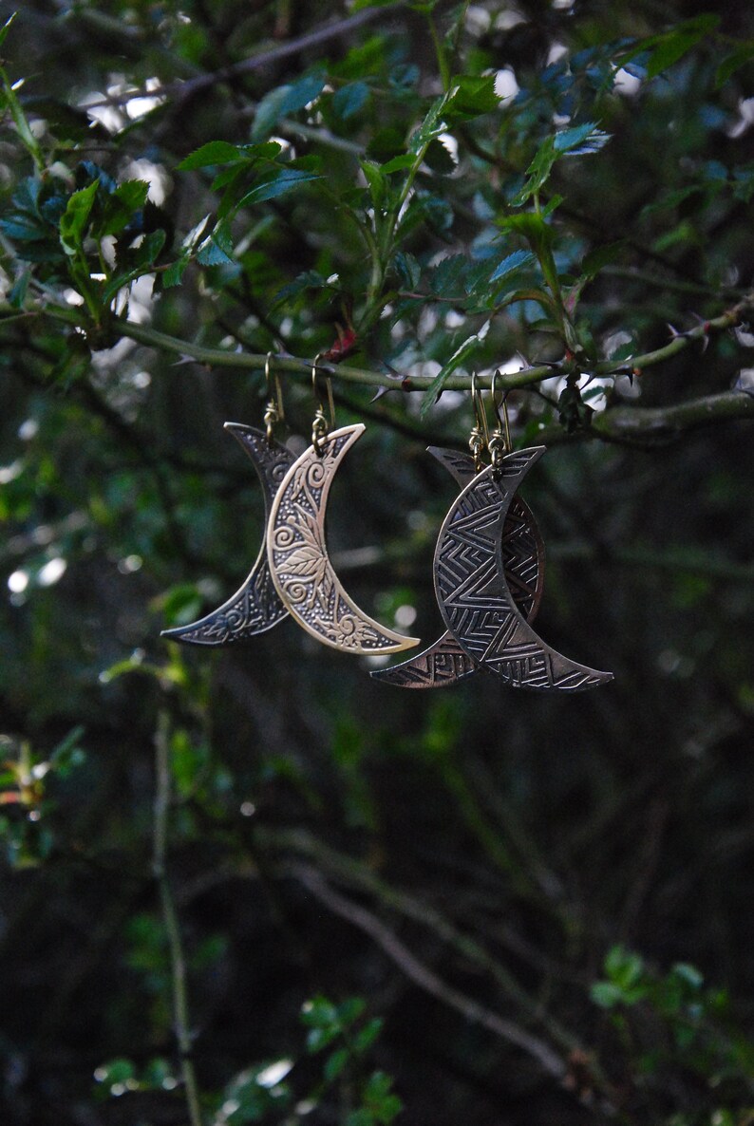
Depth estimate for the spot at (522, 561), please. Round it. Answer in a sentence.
The range from the camera to the spot at (522, 561) is 27 centimeters.
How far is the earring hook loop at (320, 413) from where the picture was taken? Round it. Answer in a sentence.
From the lens, the earring hook loop at (320, 413) is about 27 centimeters away.
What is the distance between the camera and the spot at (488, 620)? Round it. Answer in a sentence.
The distance between the camera and the spot at (488, 620) comes out to 26 centimeters.
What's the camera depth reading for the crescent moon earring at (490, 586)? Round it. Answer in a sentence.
From where the picture was taken, the crescent moon earring at (490, 586) is about 26 centimeters away.
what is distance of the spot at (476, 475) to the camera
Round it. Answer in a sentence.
The camera sees the spot at (476, 475) at a depth of 26 centimeters.
